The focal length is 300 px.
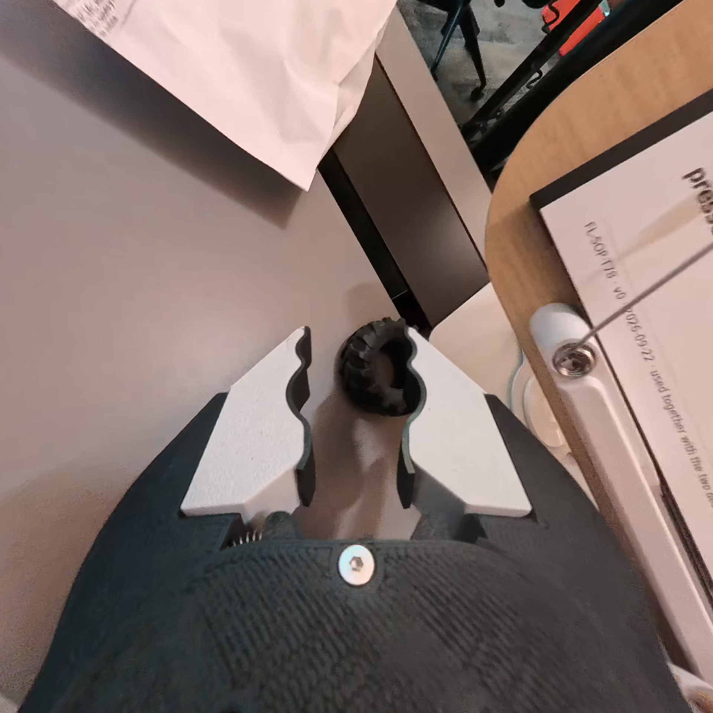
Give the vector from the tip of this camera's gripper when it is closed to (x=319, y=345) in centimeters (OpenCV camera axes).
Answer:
(-2.1, 0.8, 1.7)

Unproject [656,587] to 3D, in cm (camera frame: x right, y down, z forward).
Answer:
(10.4, 8.0, 10.4)

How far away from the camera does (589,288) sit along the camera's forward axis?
0.319 ft

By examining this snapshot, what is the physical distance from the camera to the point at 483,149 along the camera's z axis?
473mm

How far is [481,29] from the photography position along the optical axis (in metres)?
1.921

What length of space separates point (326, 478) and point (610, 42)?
0.551 metres

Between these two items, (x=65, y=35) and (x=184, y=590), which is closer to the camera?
(x=184, y=590)

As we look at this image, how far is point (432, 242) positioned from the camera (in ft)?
0.768

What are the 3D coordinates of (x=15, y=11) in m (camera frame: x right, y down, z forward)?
(-0.148, -0.149, 0.130)

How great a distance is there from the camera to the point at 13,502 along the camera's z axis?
0.102m

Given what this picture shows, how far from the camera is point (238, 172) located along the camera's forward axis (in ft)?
0.545

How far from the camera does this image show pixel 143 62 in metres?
0.118

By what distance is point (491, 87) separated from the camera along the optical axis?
1848 millimetres

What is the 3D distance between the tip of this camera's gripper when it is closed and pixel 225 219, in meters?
0.090

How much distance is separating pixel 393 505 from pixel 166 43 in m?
0.241

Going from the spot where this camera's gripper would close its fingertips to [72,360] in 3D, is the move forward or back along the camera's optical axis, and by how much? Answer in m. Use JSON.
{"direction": "back", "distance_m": 0.036}

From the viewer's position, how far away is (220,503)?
6.2 cm

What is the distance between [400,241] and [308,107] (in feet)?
0.316

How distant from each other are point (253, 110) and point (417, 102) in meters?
0.189

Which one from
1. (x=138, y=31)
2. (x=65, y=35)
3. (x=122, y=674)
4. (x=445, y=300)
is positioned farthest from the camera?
(x=445, y=300)

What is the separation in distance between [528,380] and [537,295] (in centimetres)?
16.0

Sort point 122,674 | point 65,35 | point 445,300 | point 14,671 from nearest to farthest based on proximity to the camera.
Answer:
point 122,674 → point 14,671 → point 65,35 → point 445,300

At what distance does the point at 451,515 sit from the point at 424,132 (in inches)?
11.79

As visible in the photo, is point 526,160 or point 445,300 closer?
point 526,160

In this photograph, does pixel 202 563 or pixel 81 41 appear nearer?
pixel 202 563

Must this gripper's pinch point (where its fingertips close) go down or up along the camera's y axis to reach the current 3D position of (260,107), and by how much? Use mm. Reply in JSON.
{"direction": "up", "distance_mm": 104}

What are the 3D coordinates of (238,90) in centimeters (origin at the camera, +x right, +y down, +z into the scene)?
(-5.4, -12.2, 13.7)
